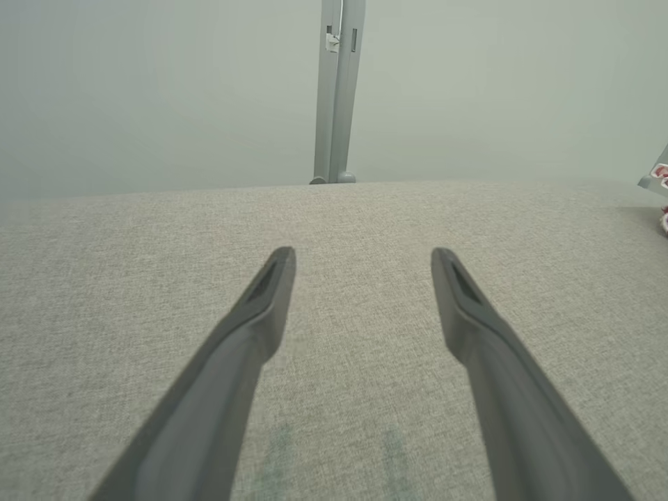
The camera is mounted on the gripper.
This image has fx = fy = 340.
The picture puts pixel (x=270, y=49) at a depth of 482 mm.
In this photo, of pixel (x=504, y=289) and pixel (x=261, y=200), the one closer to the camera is pixel (x=504, y=289).
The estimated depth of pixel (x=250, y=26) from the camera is 459 mm.
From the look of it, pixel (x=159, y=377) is 161 mm from the camera.
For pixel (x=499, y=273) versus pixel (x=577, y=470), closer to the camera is pixel (x=577, y=470).
